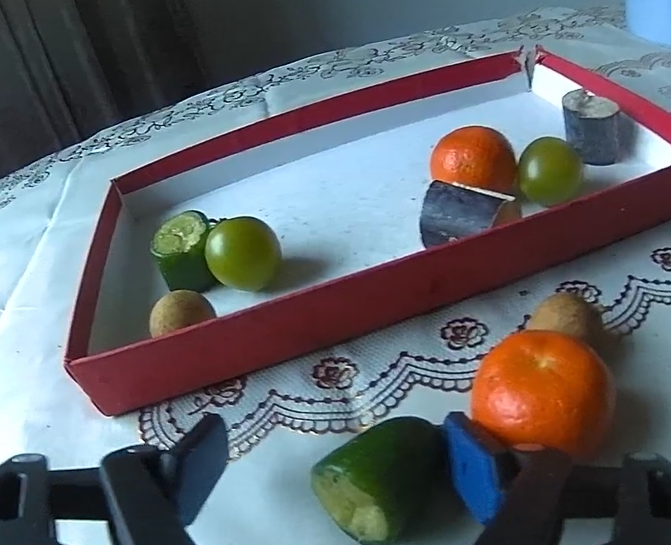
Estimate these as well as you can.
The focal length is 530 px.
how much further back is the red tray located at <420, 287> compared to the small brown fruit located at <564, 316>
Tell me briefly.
About 0.034 m further away.
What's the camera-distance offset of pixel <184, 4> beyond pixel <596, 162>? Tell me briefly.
By about 0.869 m.
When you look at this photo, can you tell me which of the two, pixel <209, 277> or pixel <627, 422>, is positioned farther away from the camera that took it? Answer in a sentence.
I think pixel <209, 277>.
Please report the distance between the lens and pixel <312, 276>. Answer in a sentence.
It's roughly 0.244 m from the lens.
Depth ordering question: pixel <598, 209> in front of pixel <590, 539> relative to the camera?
No.
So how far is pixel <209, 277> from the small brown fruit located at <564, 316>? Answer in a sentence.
That's roughly 0.162 m.
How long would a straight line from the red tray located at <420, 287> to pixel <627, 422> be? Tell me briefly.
Looks like 0.092 m.
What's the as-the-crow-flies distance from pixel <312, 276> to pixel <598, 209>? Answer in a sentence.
I get 0.132 m.
